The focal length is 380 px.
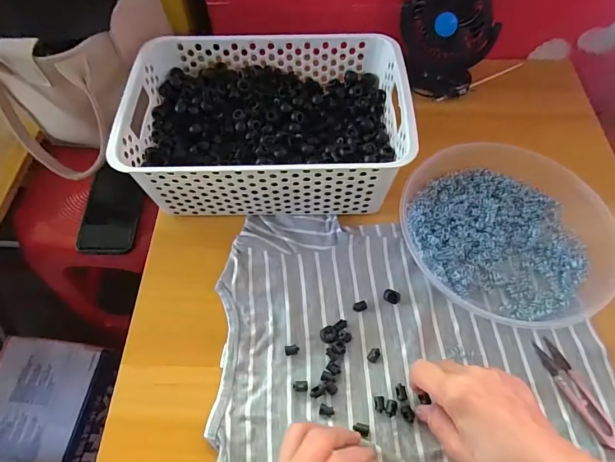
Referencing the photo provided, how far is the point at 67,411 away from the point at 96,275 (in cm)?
28.8

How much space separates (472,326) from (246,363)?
0.785 ft

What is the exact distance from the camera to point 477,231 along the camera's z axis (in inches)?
17.32

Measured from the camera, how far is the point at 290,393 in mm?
374

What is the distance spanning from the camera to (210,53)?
1.570ft

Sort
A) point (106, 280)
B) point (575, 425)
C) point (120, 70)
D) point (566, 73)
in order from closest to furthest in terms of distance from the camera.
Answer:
1. point (575, 425)
2. point (120, 70)
3. point (566, 73)
4. point (106, 280)

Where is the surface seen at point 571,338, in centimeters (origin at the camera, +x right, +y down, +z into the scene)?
(27.0, 11.0, 39.8)

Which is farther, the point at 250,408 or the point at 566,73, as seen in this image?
the point at 566,73

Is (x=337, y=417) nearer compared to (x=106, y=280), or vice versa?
(x=337, y=417)

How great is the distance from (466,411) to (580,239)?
0.27 m

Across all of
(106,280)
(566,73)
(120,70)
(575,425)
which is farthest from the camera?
(106,280)

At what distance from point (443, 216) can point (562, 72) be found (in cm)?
34.7

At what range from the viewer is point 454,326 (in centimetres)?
40.7

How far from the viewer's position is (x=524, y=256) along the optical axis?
0.44 meters

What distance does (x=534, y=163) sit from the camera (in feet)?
1.54

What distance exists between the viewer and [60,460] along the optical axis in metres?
0.65

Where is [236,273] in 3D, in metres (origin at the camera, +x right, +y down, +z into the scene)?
(-0.080, 0.047, 0.427)

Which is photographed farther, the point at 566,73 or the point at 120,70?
the point at 566,73

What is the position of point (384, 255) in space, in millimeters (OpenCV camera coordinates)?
(89, 28, 444)

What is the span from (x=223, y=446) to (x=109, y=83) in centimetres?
43.0

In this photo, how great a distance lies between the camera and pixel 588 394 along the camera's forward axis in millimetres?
373

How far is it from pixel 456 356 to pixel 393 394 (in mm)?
77

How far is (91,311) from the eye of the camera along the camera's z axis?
736 mm
